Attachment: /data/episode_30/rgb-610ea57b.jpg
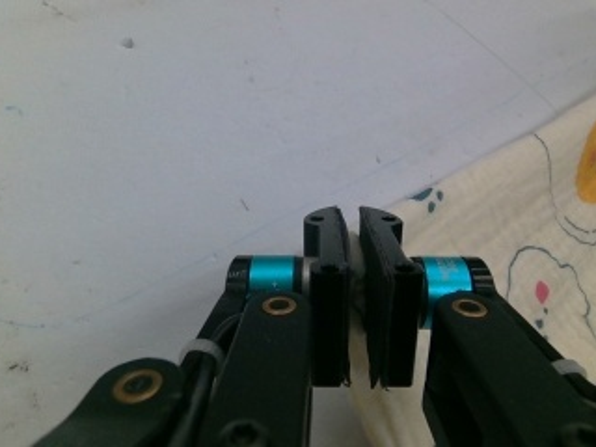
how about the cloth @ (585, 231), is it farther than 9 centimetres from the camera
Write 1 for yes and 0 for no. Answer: 1
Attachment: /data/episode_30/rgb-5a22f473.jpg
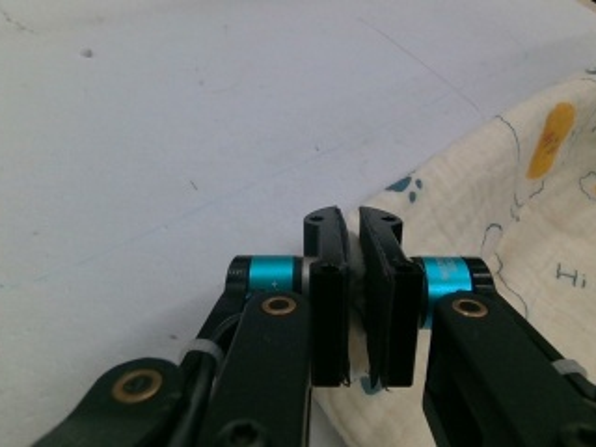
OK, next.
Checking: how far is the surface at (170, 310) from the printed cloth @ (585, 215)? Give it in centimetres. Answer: Estimated: 21.4 centimetres.
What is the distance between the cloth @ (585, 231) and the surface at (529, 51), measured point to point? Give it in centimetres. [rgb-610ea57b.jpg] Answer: That's roughly 14.1 centimetres.
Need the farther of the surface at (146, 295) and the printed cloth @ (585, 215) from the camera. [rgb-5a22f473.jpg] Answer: The printed cloth @ (585, 215) is further.
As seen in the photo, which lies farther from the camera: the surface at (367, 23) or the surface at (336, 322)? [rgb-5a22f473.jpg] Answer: I'd go with the surface at (367, 23).
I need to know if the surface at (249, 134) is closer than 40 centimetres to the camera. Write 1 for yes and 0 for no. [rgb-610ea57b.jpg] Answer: 1
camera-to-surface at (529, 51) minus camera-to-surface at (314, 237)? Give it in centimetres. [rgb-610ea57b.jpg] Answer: by 16.0 centimetres
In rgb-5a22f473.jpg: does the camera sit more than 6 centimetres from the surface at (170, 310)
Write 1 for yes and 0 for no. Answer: 1
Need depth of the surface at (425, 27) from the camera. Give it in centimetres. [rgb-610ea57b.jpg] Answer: It's about 24.7 centimetres away.
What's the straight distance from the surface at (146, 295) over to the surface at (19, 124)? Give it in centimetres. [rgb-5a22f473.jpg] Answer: Somewhere around 9.9 centimetres.
